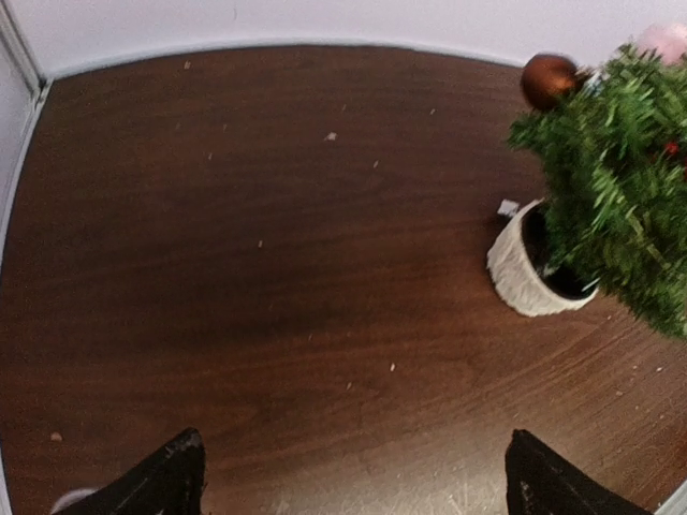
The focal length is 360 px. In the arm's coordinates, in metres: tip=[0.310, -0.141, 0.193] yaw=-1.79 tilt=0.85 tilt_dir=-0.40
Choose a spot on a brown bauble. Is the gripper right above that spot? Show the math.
Brown bauble: pixel (552, 77)
Spot straight below the gripper: (308, 430)
Offset right in the picture ~ 0.136 m
Offset up in the picture ~ 0.210 m
Picture right, in the arm's axes = (cos(yaw), sin(yaw)) = (cos(-1.79), sin(-1.79)) = (-0.217, -0.976)
Picture up, in the arm's axes = (-sin(yaw), cos(yaw)) = (0.976, -0.217)
Move = offset right * picture right + offset up * picture up = 0.136 * (-0.217, -0.976) + 0.210 * (0.976, -0.217) = (0.175, -0.178) m
Goal = tip + move = (0.310, -0.141) + (0.175, -0.178) = (0.485, -0.319) m
Distance to move = sqrt(0.175**2 + (-0.178)**2) = 0.250 m
Lined up (within 0.02 m)? 0.250 >= 0.02, so no
